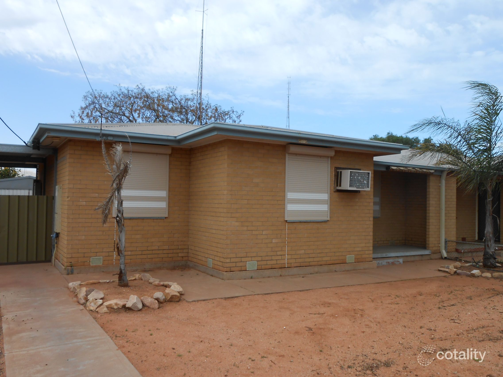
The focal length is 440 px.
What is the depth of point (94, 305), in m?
5.83
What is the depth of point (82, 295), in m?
6.27
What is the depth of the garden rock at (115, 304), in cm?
605.1
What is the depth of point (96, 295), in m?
6.49
